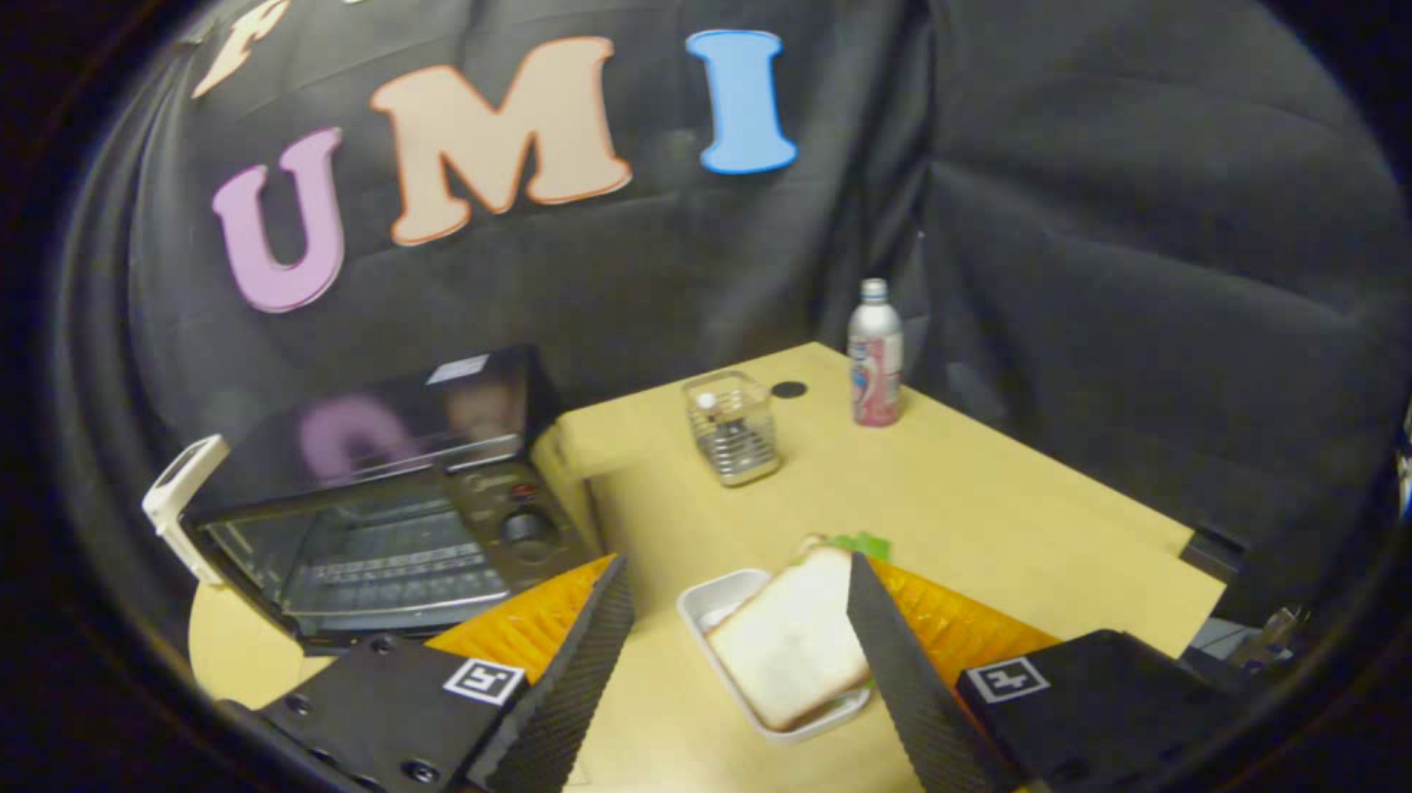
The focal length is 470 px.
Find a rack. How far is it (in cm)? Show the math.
Pixel: (733, 427)
Edges: (695, 436), (774, 420)
Size in pixels = sqrt((774 - 695)**2 + (436 - 420)**2) = 81 px
Actual size ~ 8.1 cm
Depth = focal length * actual size / size in pixels = 470 * 8.1 / 81 = 47.0 cm
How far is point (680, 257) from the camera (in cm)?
72.5
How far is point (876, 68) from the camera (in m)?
0.69
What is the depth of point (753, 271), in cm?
78.5
